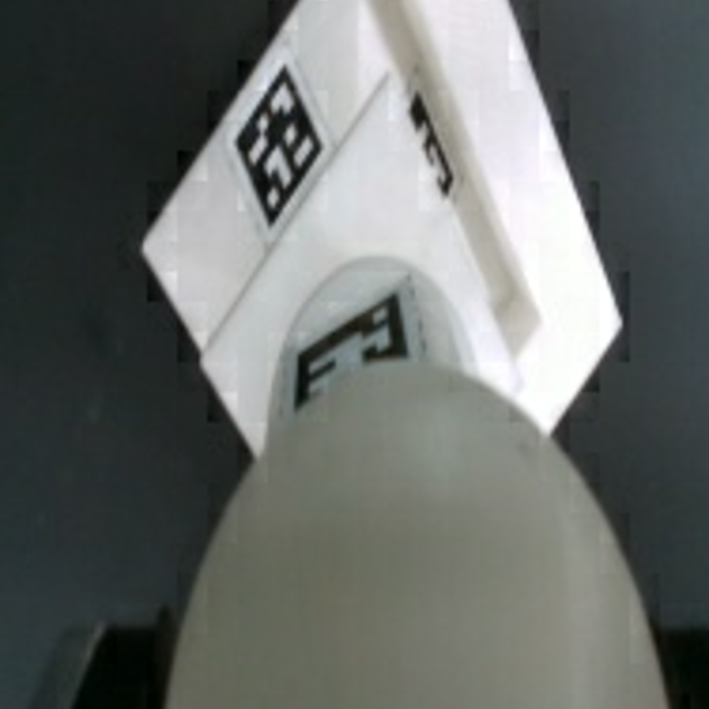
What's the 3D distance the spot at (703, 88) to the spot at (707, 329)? 53 millimeters
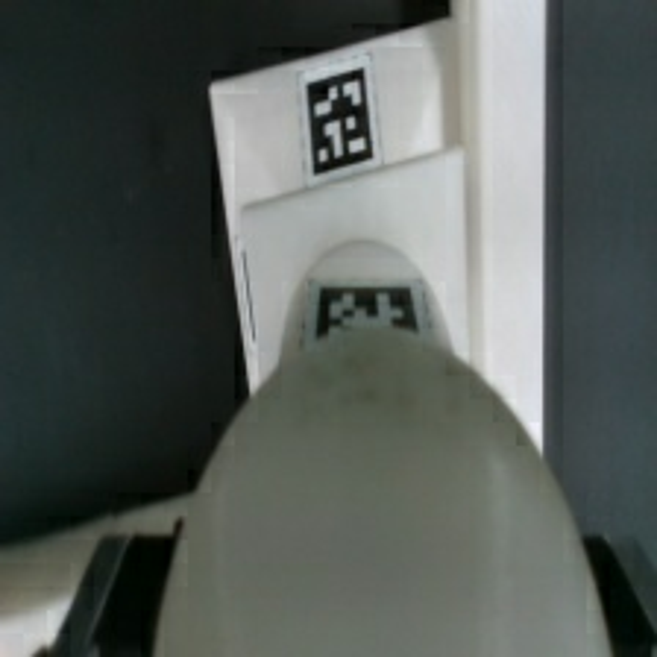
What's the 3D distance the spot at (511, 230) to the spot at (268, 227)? 84 millimeters
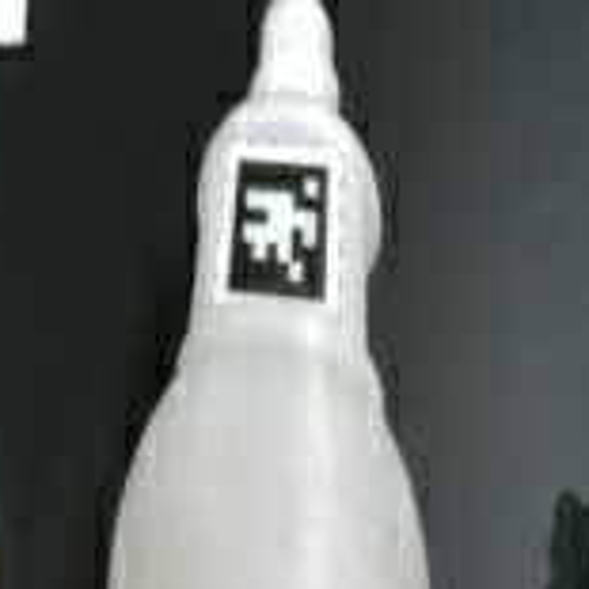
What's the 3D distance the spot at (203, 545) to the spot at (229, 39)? 113 millimeters
